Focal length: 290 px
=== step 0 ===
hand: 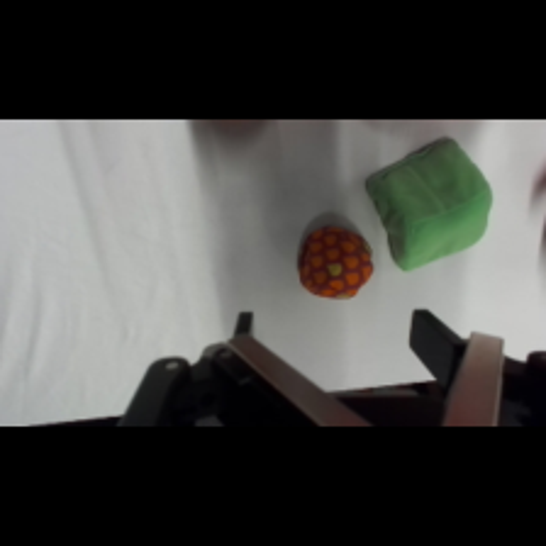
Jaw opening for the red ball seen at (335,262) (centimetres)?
6.2 cm

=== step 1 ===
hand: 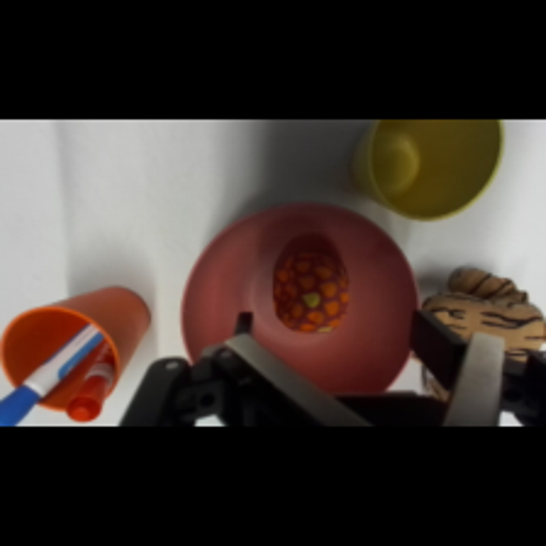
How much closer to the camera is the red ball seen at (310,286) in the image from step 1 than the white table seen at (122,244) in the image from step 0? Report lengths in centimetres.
6.7 cm

